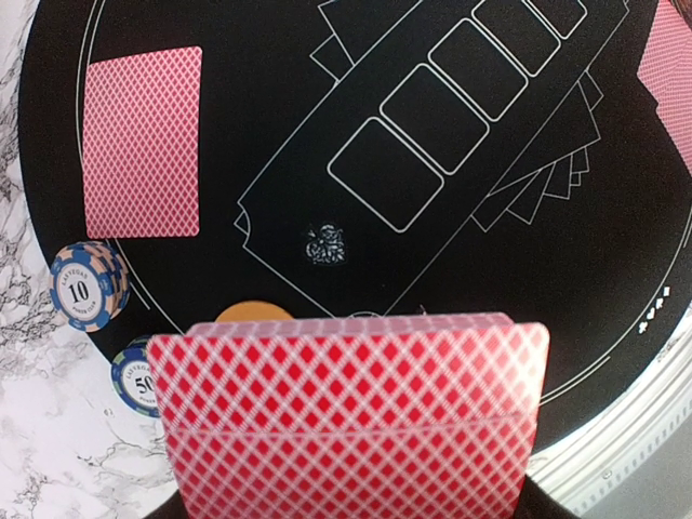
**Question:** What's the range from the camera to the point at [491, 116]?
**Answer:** 15.6 centimeters.

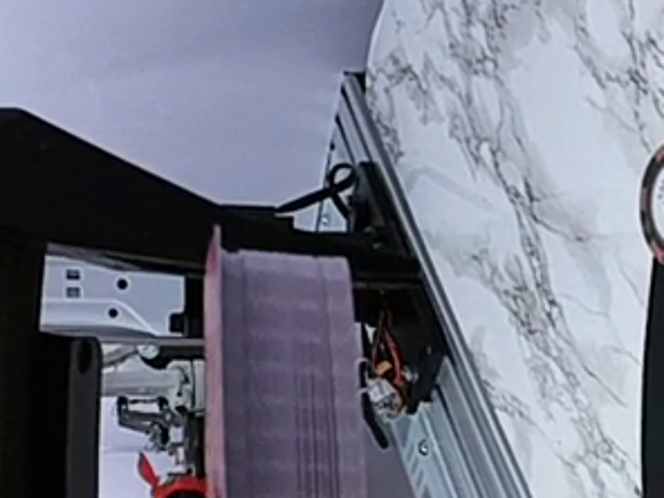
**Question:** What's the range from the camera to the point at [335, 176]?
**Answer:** 68.1 centimeters.

